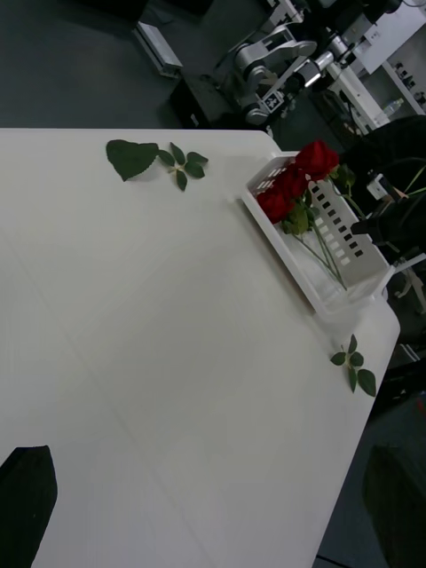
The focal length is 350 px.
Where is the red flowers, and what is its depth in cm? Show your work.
Pixel: (294, 182)
Opposite edges: (285, 169), (305, 189)
Apparent size = √((305 - 285)² + (189 - 169)²) = 28 px
Actual size ≈ 6.5 cm
Distance = focal length · actual size / apparent size = 350 · 6.5 / 28 = 81.2 cm
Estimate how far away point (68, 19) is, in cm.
208.5
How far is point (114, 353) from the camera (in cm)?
42.5
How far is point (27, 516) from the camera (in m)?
0.087
